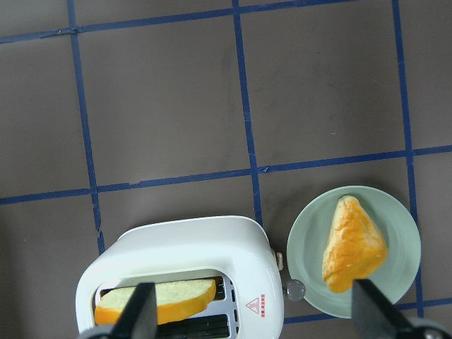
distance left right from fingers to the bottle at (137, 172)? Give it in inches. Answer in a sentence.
I can't answer that: there isn't a bottle in the photo.

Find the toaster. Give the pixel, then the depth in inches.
(176, 253), 13.7 in

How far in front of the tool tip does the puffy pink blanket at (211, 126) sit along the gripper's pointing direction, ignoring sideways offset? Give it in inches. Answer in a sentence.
I don't see a puffy pink blanket.

